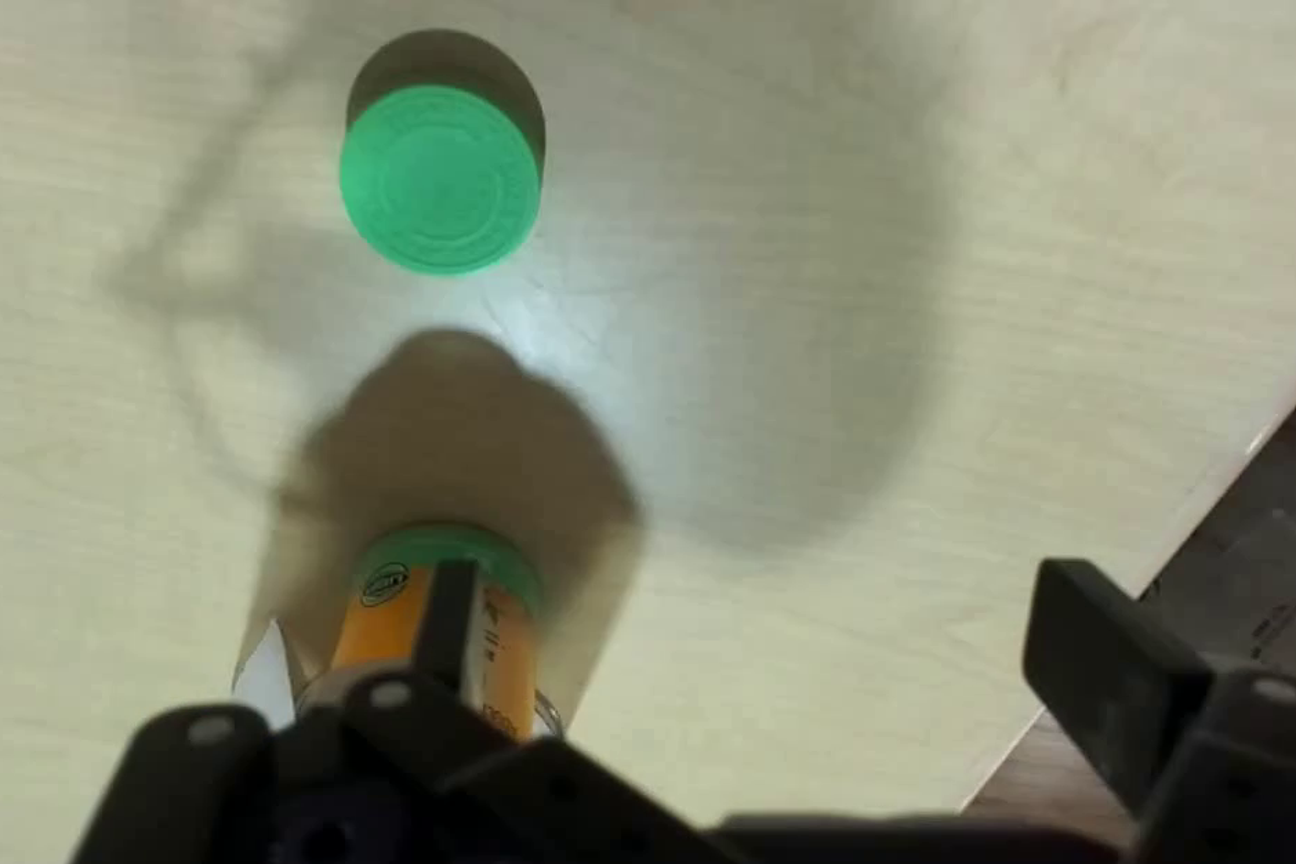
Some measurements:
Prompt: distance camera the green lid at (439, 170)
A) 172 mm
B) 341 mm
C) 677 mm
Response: B

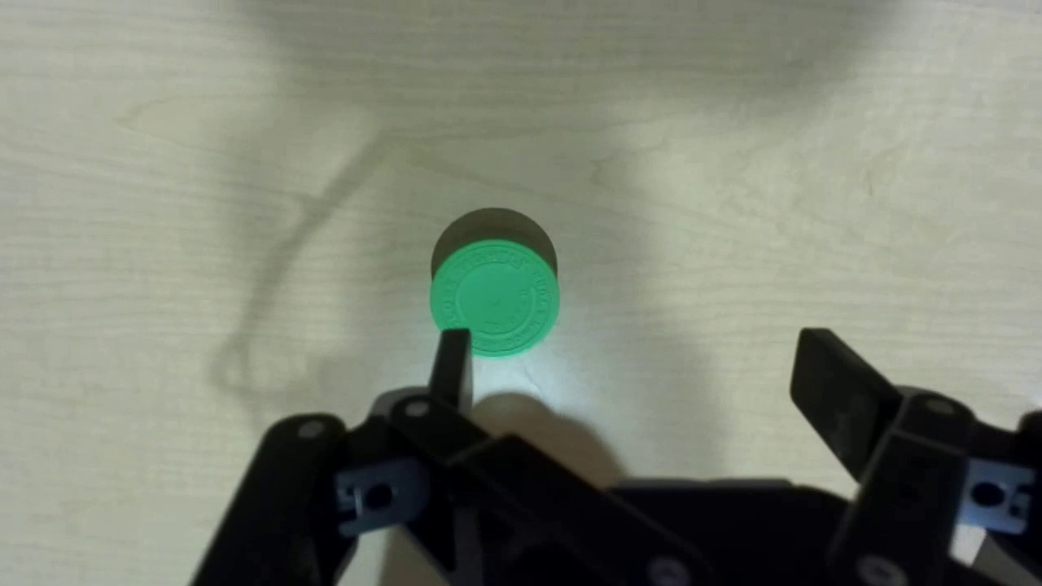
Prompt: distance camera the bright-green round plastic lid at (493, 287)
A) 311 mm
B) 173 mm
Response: A

